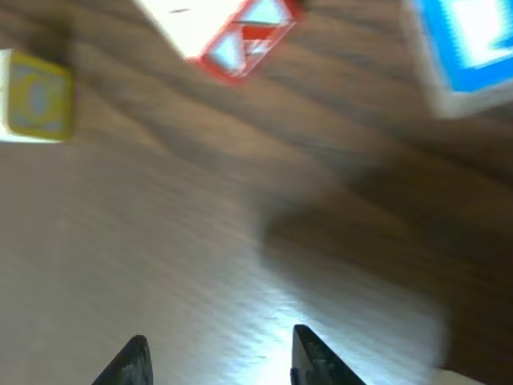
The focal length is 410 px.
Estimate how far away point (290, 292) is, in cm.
12.8
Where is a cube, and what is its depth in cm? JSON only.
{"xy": [9, 90], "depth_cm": 14.2}
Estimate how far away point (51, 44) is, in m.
0.169
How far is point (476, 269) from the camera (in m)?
0.105
